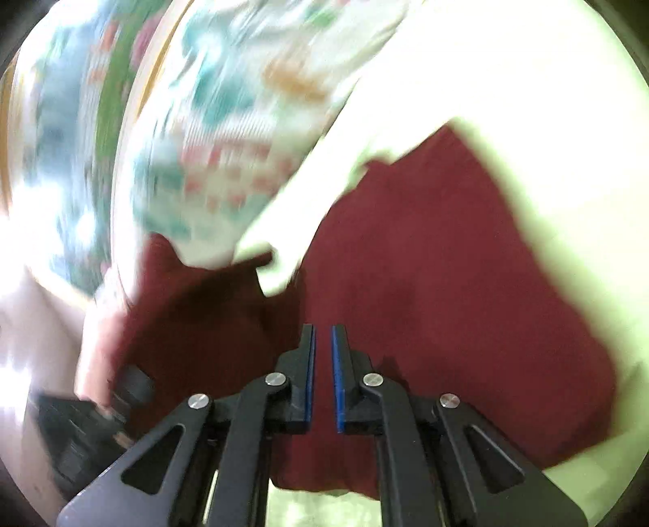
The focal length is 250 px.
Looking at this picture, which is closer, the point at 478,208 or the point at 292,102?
the point at 478,208

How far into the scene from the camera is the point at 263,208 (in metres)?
0.509

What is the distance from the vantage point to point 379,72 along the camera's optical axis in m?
0.279

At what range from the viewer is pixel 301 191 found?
0.398 m

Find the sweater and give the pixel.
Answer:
(438,284)

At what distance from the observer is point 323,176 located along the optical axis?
0.339m

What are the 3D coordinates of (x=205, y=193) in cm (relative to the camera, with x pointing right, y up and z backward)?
(-23.8, 15.9, -46.3)

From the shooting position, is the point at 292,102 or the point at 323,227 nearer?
the point at 323,227

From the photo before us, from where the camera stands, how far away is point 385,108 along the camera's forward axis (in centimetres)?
24.7

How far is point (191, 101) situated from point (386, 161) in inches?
15.83

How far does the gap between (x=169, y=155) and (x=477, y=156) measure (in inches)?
19.98

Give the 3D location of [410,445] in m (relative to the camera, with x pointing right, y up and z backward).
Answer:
(0.023, -0.046, -0.050)

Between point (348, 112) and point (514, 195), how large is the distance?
31.3cm

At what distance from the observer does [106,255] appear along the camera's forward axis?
840 millimetres

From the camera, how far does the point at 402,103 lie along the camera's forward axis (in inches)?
8.64

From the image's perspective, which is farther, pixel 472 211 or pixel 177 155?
pixel 177 155

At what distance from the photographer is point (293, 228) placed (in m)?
0.378

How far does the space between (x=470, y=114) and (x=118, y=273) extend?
1.137 metres
